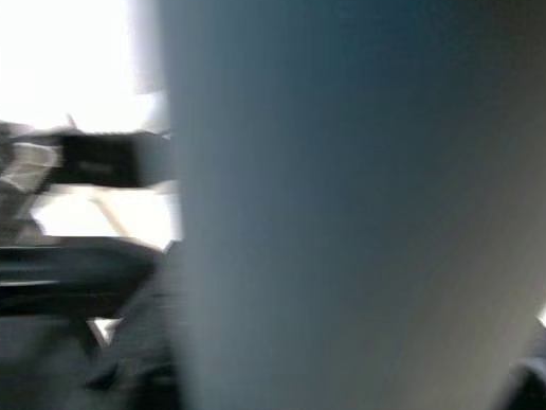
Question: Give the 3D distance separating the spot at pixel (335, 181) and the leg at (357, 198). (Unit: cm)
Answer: 0.3 cm

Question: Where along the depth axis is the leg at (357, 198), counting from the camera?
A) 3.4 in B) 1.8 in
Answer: B) 1.8 in

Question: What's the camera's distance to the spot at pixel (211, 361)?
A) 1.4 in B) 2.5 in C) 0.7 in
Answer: B) 2.5 in

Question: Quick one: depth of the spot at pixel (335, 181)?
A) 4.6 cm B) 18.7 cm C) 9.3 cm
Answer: A) 4.6 cm

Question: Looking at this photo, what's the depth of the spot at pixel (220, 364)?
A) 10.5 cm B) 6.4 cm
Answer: B) 6.4 cm

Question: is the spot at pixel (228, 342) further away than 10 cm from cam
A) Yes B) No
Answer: B) No

